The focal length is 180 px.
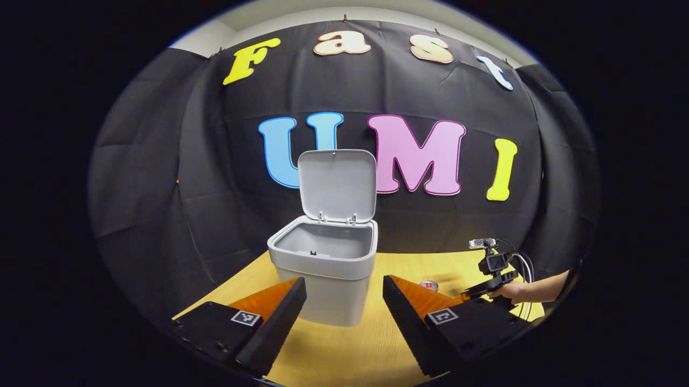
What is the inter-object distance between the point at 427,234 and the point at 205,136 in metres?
1.137

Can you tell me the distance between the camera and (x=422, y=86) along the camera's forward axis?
443 millimetres

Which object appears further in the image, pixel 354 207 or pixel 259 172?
pixel 259 172

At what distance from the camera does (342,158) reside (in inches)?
15.34

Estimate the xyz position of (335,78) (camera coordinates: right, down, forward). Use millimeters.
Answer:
(-35, -493, 475)

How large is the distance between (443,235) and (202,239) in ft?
3.732

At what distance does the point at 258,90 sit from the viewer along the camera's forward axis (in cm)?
50.7

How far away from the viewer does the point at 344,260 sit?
24.8 cm

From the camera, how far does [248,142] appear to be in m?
0.601

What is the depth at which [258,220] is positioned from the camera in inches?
30.12

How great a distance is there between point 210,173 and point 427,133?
93.7 centimetres

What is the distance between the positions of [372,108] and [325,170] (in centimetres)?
31.6

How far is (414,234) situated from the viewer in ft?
2.187

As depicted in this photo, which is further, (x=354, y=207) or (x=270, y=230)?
(x=270, y=230)

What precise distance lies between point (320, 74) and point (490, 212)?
95.1 centimetres

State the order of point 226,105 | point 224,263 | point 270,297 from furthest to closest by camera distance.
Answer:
point 224,263, point 226,105, point 270,297

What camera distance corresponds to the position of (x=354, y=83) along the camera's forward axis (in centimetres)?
47.7

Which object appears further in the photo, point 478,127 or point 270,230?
point 270,230

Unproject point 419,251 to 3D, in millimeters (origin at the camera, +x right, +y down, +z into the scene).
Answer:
(339, 273, 700)

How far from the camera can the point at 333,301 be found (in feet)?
0.972

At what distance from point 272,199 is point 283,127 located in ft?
1.133

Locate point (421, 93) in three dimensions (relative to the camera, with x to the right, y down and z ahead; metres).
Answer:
(0.270, -0.419, 0.454)

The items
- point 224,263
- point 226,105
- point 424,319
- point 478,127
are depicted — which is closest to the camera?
point 424,319
